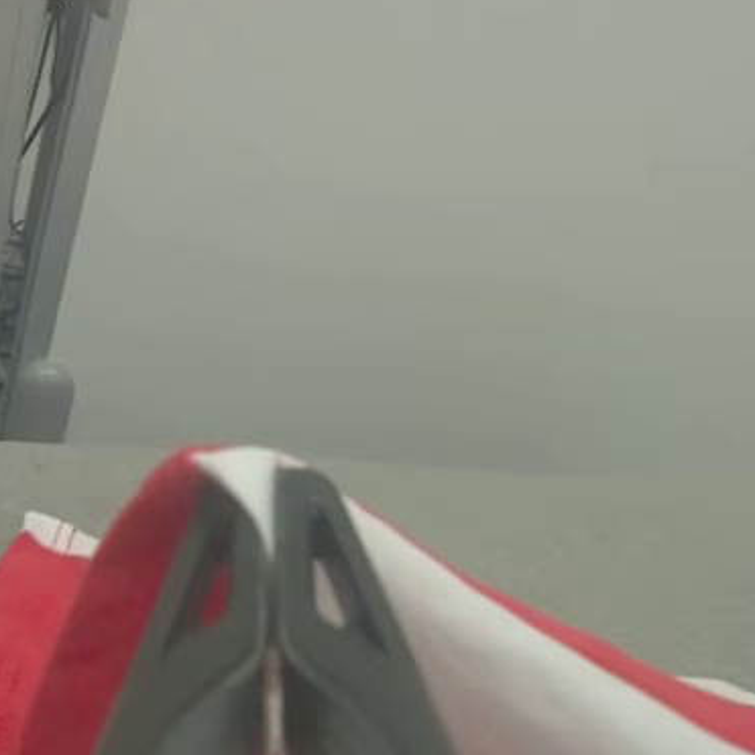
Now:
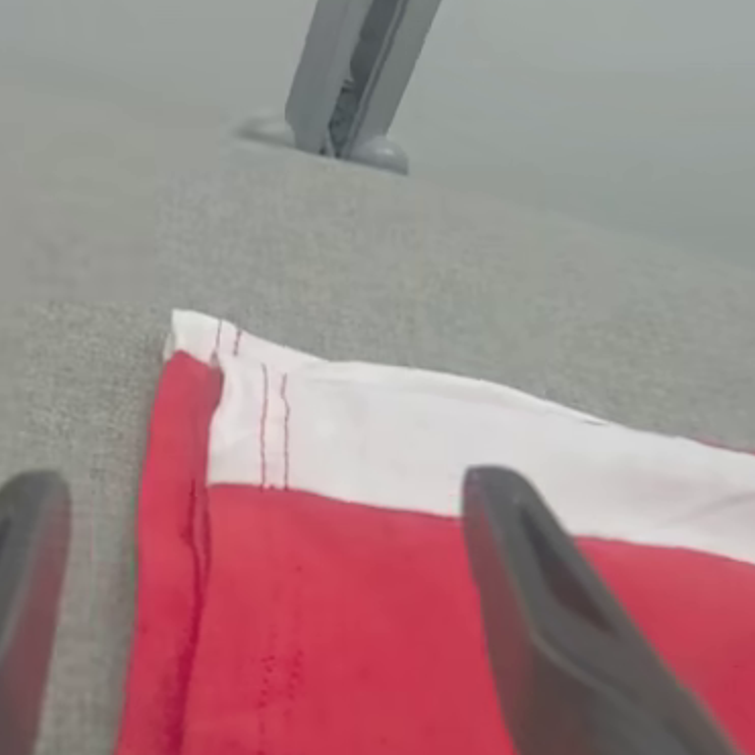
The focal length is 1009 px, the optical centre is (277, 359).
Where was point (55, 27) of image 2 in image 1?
out of view
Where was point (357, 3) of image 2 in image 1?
out of view
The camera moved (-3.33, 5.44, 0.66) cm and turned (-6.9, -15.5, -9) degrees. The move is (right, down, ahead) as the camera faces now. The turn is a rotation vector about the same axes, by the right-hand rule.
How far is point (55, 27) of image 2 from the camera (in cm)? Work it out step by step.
In image 1: out of view, so can't triangulate
Estimated depth: about 59.9 cm
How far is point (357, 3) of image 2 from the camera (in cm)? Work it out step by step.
In image 1: out of view, so can't triangulate
Estimated depth: about 59.6 cm
